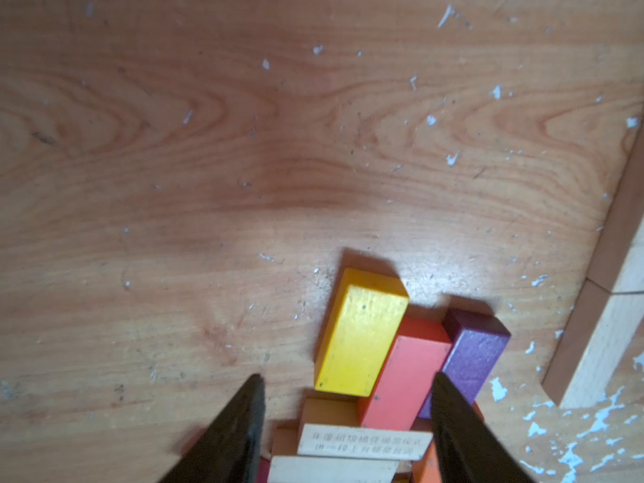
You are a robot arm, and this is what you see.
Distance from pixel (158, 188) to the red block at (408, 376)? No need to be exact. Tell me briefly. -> roughly 138 millimeters
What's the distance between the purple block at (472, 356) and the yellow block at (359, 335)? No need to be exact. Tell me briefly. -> Around 60 millimeters.
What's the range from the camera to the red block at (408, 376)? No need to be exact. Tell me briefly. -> Depth: 135 millimeters.
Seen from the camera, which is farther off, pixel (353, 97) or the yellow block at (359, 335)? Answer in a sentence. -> I think the yellow block at (359, 335).
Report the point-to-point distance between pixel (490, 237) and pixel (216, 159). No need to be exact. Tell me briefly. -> Best guess: 125 millimeters.
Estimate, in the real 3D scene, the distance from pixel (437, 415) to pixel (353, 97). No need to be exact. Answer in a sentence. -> They're about 109 millimeters apart.
